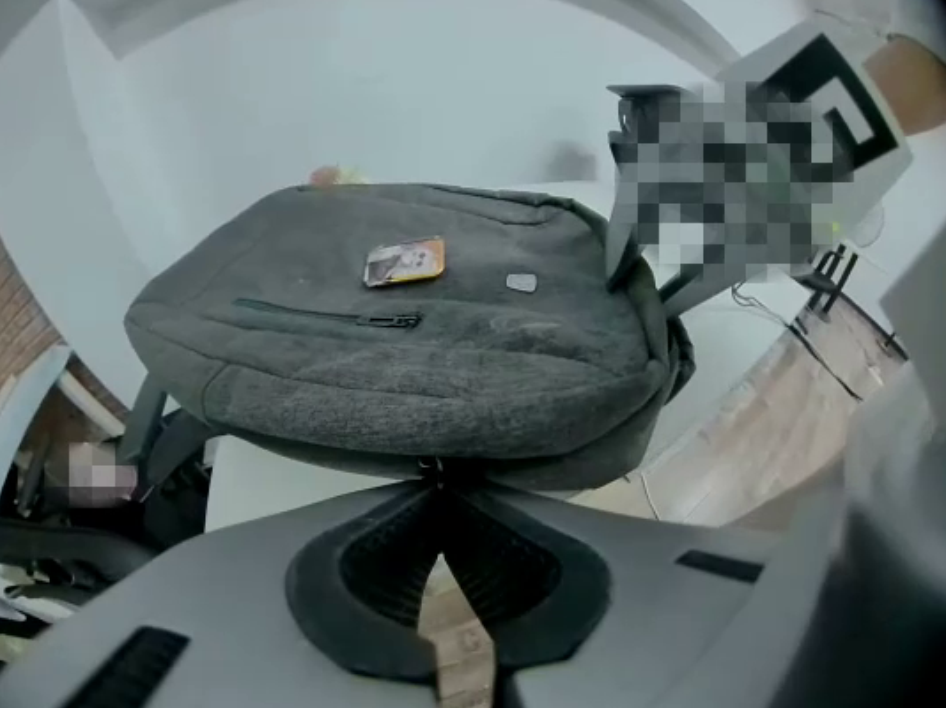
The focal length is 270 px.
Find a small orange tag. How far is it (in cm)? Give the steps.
Position in the image: (403, 264)
Endpoints: (363, 269), (444, 257)
Size in pixels = √((444 - 363)² + (269 - 257)²) = 82 px
Actual size ≈ 6.6 cm
Depth = focal length · actual size / size in pixels = 270 · 6.6 / 82 = 21.7 cm
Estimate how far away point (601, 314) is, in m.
0.159
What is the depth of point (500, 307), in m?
0.171
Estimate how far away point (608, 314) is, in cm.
15.8
